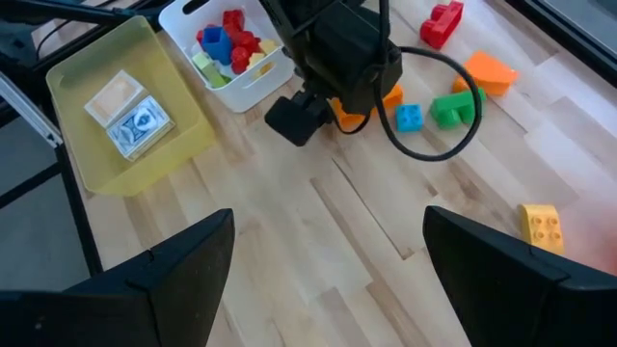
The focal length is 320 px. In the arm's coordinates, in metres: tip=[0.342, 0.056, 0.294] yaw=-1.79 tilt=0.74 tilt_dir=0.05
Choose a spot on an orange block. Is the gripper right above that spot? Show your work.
Orange block: pixel (494, 75)
Spot straight below the gripper: (372, 266)
Gap right in the image: about 0.174 m
Gap up in the image: about 0.237 m
Image right, in the arm's axes = (cos(yaw), sin(yaw)) = (cos(-1.79), sin(-1.79)) = (-0.217, -0.976)
Image up, in the arm's axes = (-sin(yaw), cos(yaw)) = (0.976, -0.217)
Move = gap right * image right + gap up * image up = 0.174 * (-0.217, -0.976) + 0.237 * (0.976, -0.217) = (0.194, -0.221) m
Goal = tip + move = (0.342, 0.056) + (0.194, -0.221) = (0.536, -0.165) m
Distance to move = sqrt(0.194^2 + (-0.221)^2) = 0.294 m
Lined up (within 0.02 m)? 0.294 >= 0.02, so no
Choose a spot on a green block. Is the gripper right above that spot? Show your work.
Green block: pixel (453, 110)
Spot straight below the gripper: (372, 266)
Gap right in the image: about 0.117 m
Gap up in the image: about 0.192 m
Image right, in the arm's axes = (cos(yaw), sin(yaw)) = (cos(-1.79), sin(-1.79)) = (-0.217, -0.976)
Image up, in the arm's axes = (-sin(yaw), cos(yaw)) = (0.976, -0.217)
Move = gap right * image right + gap up * image up = 0.117 * (-0.217, -0.976) + 0.192 * (0.976, -0.217) = (0.162, -0.156) m
Goal = tip + move = (0.342, 0.056) + (0.162, -0.156) = (0.504, -0.100) m
Distance to move = sqrt(0.162^2 + (-0.156)^2) = 0.225 m
Lined up (within 0.02 m)? 0.225 >= 0.02, so no
